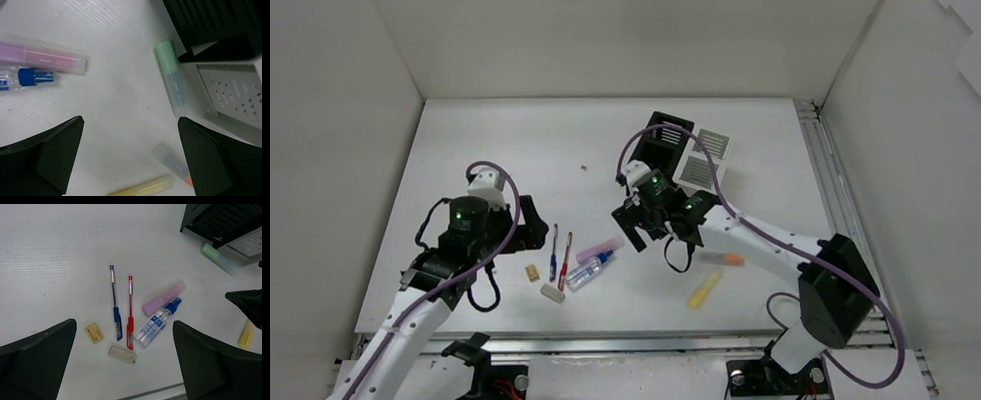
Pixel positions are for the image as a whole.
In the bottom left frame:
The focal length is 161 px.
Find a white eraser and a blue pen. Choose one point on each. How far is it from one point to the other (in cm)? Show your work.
White eraser: pixel (122, 354), depth ≈ 30.2 cm
Blue pen: pixel (115, 302), depth ≈ 31.2 cm
Gap across the image ≈ 10.0 cm
Depth gap = 31.2 − 30.2 = 1.0 cm
Total distance = √(gap across the image² + depth gap²) = √(10.0² + 1.0²) = 10.0 cm
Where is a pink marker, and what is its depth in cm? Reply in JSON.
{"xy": [164, 298], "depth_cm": 33.4}
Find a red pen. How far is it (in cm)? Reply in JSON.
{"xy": [130, 312], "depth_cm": 32.0}
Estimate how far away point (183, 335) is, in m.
0.119
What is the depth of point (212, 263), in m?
0.396
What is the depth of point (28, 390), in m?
0.081
